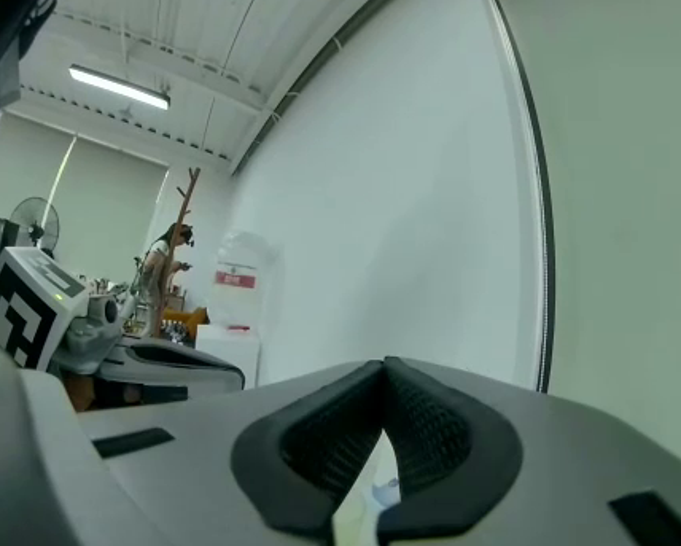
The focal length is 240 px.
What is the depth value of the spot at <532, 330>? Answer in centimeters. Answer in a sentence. That's 32.0 cm.
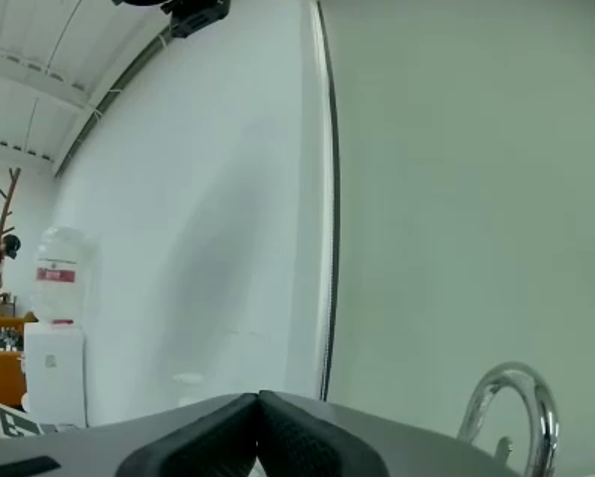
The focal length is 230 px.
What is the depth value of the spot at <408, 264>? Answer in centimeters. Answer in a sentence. That's 43.4 cm.
